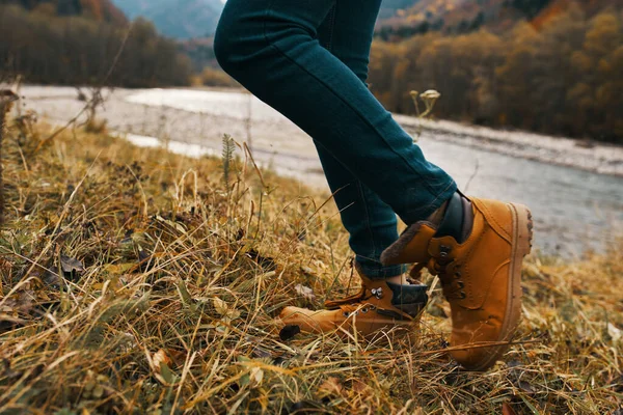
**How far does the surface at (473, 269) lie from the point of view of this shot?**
101.6cm

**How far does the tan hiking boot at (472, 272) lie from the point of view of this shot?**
101.8cm

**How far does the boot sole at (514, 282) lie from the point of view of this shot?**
101.5cm

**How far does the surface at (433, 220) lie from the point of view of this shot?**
98.0cm

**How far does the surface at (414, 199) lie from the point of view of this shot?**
96.3cm

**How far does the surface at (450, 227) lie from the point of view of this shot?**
99.3cm

